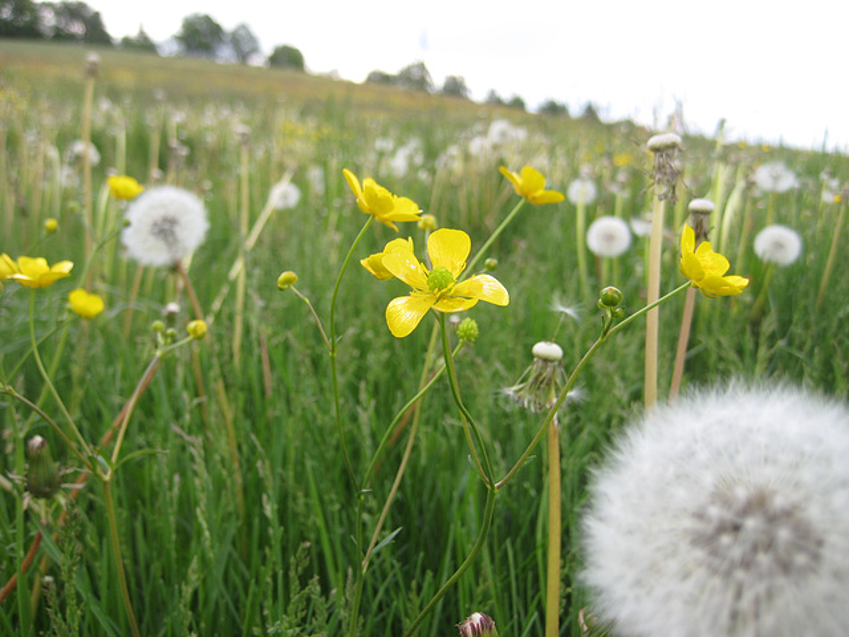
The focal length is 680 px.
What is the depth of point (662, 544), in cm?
11.9
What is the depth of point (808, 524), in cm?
11.1
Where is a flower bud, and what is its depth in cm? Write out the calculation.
Pixel: (41, 469)
Endpoints: (36, 435), (45, 496)
Span in the image = √((45 − 36)² + (496 − 435)²) = 62 px
Actual span ≈ 1.7 cm
Depth = focal length × actual span ÷ span in the image = 680 × 1.7 ÷ 62 = 18.6 cm
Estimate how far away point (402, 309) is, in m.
0.15
